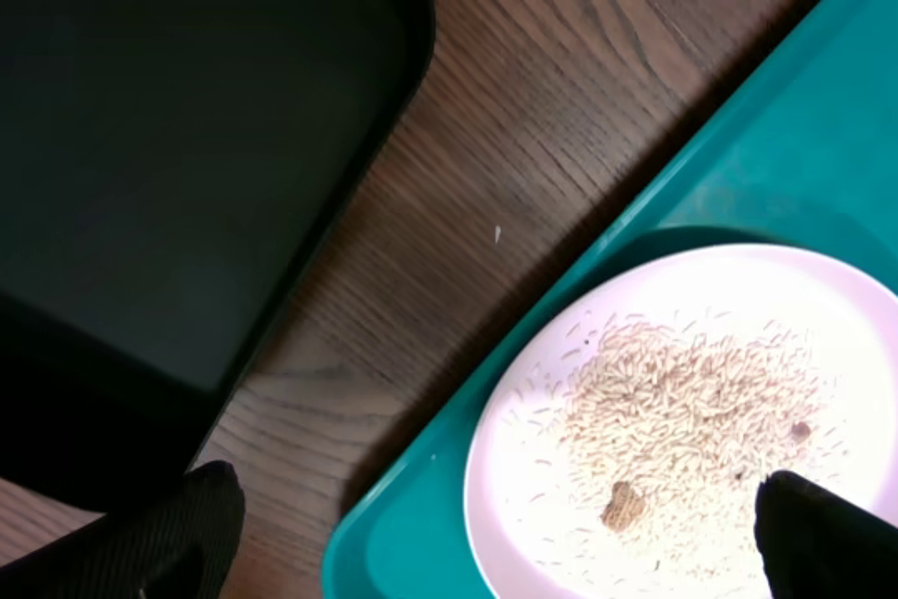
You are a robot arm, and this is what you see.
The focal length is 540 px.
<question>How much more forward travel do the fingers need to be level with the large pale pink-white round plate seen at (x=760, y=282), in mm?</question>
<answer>102</answer>
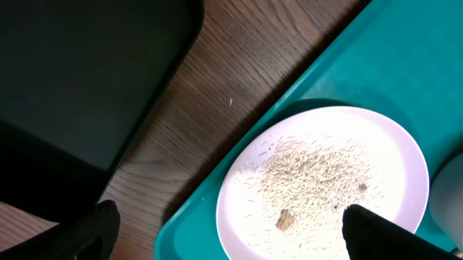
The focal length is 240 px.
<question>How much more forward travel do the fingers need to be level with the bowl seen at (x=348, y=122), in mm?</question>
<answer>106</answer>
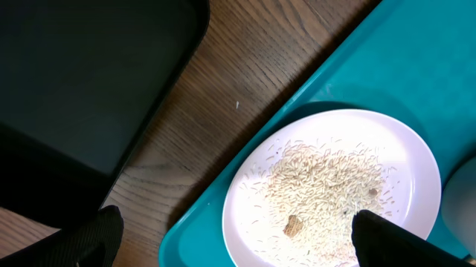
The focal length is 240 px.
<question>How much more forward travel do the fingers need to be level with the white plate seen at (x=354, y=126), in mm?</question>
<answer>106</answer>
